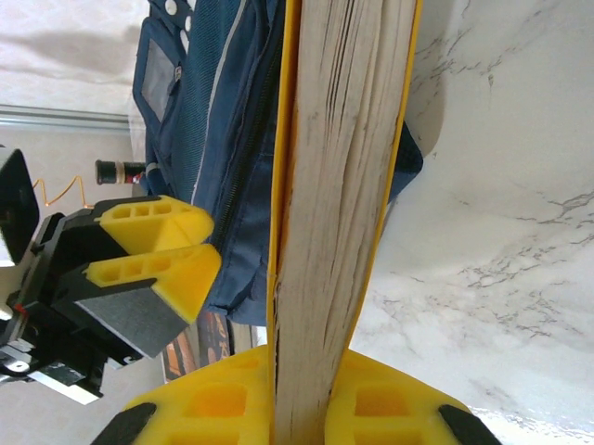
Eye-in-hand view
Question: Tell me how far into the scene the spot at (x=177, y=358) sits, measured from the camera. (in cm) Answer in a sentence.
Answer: Its depth is about 61.2 centimeters.

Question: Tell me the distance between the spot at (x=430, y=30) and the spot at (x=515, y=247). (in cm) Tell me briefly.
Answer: Around 12.3 centimeters.

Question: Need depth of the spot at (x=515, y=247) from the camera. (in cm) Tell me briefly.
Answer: 17.0 centimeters or so.

